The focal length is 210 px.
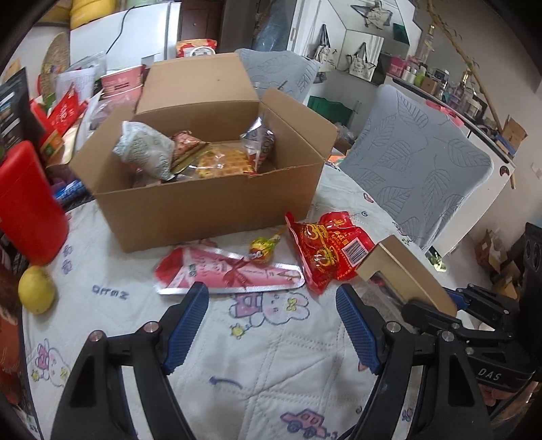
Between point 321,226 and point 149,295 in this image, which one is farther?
point 321,226

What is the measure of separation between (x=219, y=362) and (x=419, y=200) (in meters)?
0.61

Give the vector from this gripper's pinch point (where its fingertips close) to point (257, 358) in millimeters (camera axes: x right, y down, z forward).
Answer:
(-10, 75, 21)

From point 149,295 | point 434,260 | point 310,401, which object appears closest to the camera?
point 310,401

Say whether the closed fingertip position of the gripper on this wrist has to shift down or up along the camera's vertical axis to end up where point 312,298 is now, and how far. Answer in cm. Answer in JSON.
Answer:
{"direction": "down", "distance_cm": 3.4}

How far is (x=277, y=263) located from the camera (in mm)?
216

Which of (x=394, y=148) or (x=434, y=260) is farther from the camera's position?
(x=434, y=260)

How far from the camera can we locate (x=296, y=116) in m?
0.25

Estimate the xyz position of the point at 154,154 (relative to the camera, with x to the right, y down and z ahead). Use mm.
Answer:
(-144, -93, 219)

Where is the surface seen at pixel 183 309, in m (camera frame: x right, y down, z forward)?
(-0.040, 0.037, 0.085)

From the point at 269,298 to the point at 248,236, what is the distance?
0.256ft

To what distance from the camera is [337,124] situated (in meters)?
1.77

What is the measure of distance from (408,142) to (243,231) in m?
0.57

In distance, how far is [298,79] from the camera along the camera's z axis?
0.47m

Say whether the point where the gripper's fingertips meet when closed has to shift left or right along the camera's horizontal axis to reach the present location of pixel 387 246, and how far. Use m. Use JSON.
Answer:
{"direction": "right", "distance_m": 0.093}

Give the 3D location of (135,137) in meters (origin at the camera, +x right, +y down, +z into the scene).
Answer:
(-0.162, -0.110, 0.194)

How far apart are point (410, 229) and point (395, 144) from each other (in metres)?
0.26

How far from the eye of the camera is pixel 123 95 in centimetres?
23.9

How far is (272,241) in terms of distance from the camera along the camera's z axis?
0.701 ft

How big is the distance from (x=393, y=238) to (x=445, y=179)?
49.3cm

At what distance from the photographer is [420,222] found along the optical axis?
486 mm

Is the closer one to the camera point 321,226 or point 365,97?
point 321,226

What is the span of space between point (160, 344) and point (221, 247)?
0.528ft

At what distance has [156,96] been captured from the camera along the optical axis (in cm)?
28.6

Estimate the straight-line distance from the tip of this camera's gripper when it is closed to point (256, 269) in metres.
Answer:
0.07

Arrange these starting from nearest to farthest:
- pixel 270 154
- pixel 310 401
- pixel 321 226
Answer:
pixel 310 401 → pixel 321 226 → pixel 270 154

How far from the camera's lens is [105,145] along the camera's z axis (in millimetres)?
165
